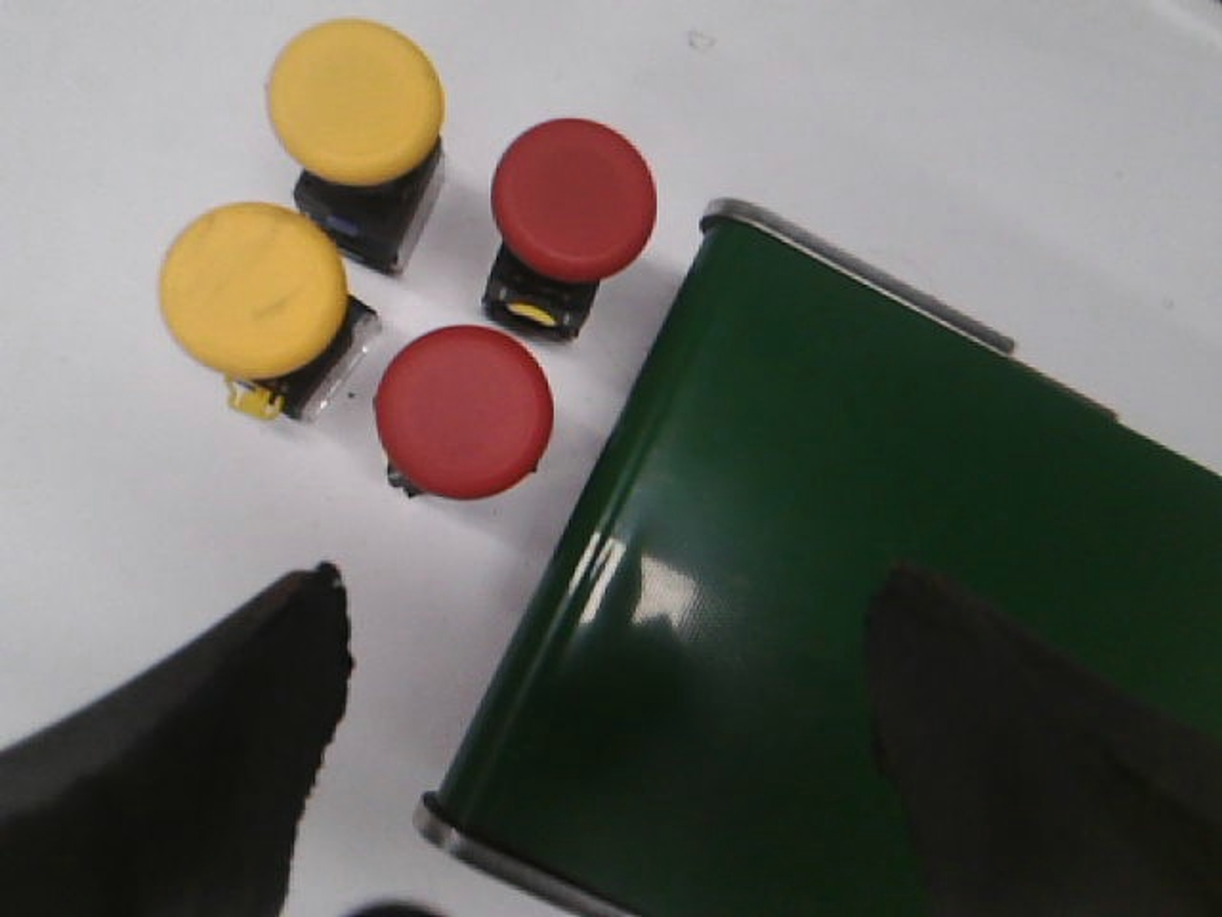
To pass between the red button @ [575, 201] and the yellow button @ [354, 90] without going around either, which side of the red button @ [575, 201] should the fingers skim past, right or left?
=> left
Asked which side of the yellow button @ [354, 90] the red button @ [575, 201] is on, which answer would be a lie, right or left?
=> left
